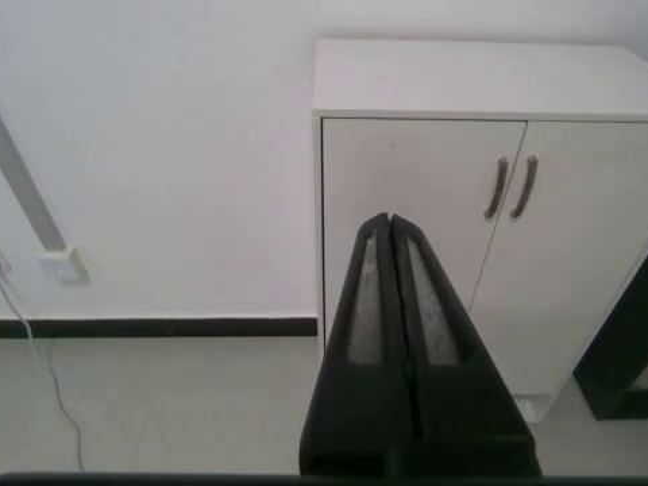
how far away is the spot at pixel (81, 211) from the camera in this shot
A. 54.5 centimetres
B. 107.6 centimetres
B
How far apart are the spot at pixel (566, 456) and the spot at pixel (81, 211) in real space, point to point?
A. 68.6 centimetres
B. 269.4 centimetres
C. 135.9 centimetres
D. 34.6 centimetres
C
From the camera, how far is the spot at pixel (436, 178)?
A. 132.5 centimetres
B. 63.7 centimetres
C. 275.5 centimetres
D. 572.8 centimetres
B
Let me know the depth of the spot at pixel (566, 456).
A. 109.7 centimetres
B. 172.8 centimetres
A
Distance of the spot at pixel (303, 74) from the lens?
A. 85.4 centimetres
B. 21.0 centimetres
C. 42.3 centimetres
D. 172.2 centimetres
A
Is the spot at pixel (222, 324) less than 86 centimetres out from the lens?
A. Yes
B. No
B
